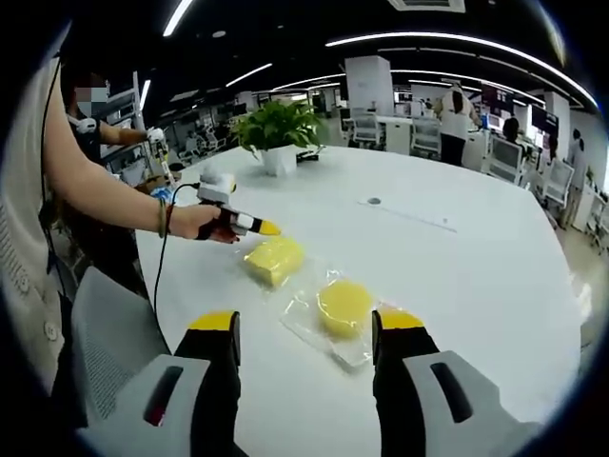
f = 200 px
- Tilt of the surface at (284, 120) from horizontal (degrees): 77°
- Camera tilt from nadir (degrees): 56°
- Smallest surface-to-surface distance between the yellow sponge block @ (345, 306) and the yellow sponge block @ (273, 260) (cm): 8.7 cm
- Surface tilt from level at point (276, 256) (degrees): 1°
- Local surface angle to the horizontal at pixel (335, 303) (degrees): 8°
